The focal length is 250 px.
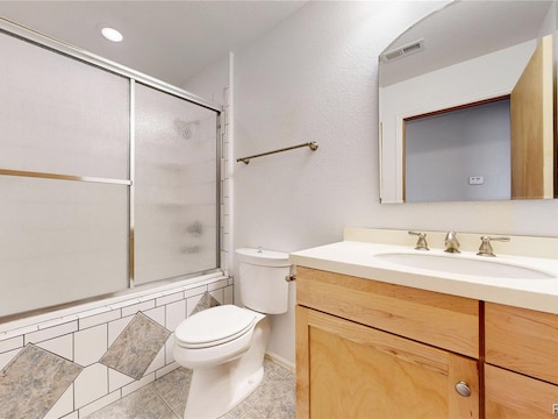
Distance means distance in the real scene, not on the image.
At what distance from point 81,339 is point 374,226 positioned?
1.48 m

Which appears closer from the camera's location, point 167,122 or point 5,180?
point 5,180

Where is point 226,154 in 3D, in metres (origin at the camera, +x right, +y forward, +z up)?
(-0.42, 1.87, 0.42)

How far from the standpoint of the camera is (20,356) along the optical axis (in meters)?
0.92

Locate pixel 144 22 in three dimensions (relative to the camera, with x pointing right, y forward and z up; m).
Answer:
(-0.86, 1.50, 1.18)

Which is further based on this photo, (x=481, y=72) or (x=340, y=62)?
(x=340, y=62)

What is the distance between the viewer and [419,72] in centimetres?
115

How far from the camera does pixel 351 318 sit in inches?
30.7

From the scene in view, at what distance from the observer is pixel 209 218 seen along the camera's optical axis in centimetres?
184

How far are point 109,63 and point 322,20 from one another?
1.18 m

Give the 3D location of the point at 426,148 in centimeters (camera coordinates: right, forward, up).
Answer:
(62, 114, 26)

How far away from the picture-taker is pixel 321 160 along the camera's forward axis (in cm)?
140

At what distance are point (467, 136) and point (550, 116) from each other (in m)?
0.21

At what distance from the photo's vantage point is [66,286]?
1.12 meters

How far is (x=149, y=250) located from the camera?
1.44 meters

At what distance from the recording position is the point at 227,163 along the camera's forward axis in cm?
186

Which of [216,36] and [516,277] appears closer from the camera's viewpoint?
[516,277]

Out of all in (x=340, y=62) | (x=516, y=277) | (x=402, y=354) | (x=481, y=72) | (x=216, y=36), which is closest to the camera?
(x=402, y=354)

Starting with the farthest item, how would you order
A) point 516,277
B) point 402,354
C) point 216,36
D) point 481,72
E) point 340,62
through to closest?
point 216,36 → point 340,62 → point 481,72 → point 516,277 → point 402,354

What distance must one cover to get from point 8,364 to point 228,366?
91cm

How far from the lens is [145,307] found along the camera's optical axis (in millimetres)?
1332

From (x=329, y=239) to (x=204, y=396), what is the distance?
976 mm

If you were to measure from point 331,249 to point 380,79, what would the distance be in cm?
82
